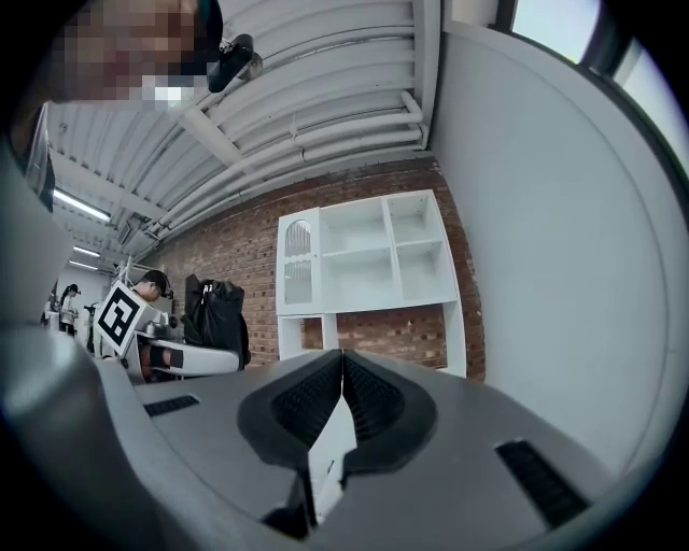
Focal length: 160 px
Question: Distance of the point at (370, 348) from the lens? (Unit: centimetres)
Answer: Roughly 102.9 centimetres.

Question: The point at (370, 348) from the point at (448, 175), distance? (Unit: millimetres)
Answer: It comes to 1478 millimetres.

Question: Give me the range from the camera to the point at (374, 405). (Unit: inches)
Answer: That's 2.9 inches.

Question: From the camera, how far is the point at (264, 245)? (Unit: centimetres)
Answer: Roughly 140.9 centimetres.

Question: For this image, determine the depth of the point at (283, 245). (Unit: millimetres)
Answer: 971 millimetres.

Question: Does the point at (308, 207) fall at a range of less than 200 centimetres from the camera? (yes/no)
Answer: Yes

